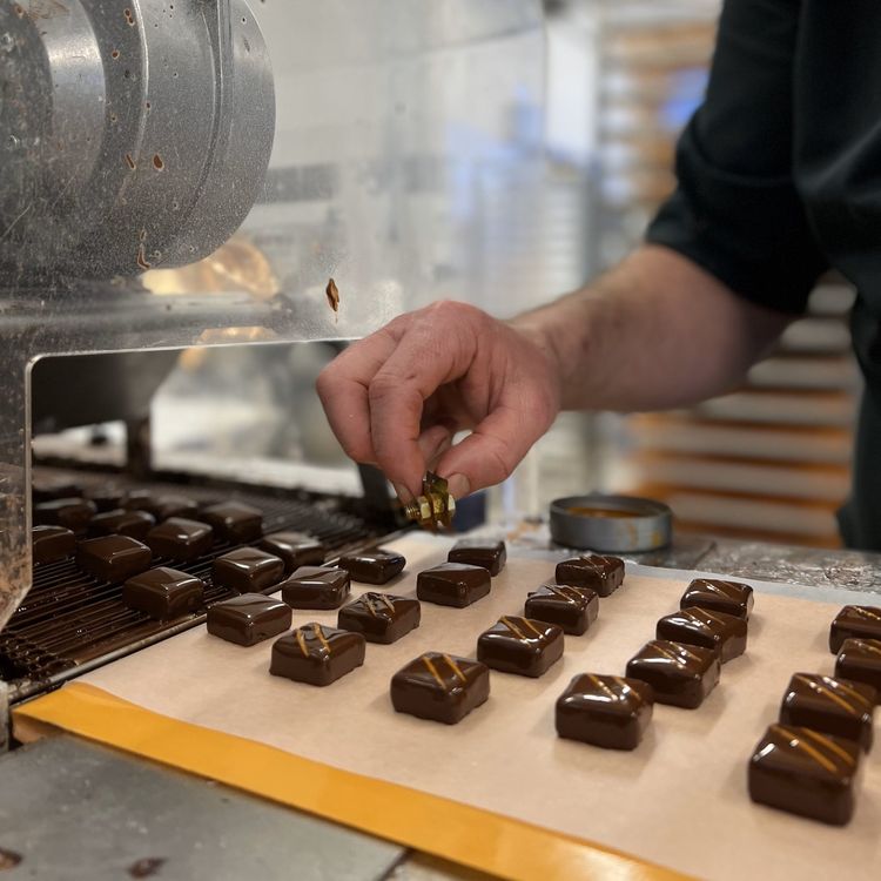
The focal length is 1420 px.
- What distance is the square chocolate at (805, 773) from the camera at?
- 39.9 centimeters.
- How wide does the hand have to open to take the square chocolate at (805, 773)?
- 2.4 centimeters.
